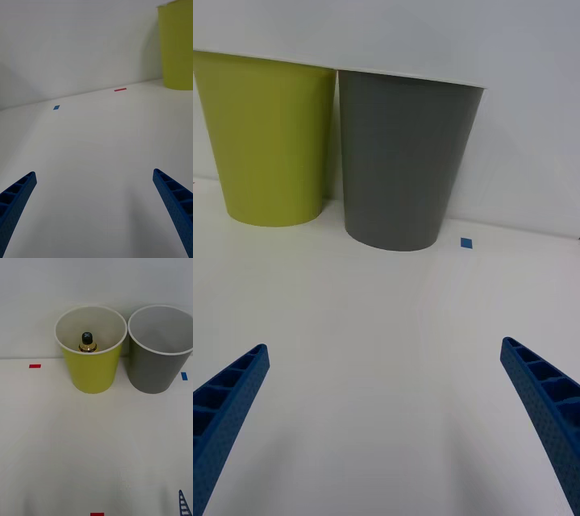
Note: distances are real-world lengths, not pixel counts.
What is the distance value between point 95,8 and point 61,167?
0.491 m

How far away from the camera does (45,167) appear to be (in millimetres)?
299

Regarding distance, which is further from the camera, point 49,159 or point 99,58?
point 99,58

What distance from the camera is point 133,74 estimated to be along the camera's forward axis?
0.607 metres

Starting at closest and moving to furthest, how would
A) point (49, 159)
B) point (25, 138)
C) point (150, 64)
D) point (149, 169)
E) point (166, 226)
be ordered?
point (166, 226)
point (149, 169)
point (49, 159)
point (25, 138)
point (150, 64)

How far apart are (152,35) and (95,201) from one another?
56.2cm

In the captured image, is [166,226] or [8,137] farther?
[8,137]

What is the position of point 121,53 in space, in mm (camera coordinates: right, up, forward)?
(93, 274, 563)

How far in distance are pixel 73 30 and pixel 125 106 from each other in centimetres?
31.1

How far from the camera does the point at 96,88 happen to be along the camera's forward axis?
0.630m

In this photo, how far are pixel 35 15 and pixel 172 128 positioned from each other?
0.524m

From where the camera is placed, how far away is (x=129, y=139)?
32.1cm

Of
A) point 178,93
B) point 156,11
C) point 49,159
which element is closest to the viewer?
point 49,159

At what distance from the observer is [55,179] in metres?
0.266

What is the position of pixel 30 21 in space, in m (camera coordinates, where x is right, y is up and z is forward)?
(-0.209, 0.344, 0.499)

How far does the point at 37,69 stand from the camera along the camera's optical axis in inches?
22.94

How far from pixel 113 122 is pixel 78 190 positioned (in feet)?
0.662

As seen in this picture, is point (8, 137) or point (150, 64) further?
point (150, 64)

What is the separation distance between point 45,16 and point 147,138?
490 millimetres

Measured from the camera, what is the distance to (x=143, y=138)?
0.316 m

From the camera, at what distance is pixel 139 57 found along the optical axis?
0.574 m

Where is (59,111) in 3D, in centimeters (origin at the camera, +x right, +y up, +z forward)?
(-12.1, 6.1, 52.6)

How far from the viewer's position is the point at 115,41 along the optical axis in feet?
1.778
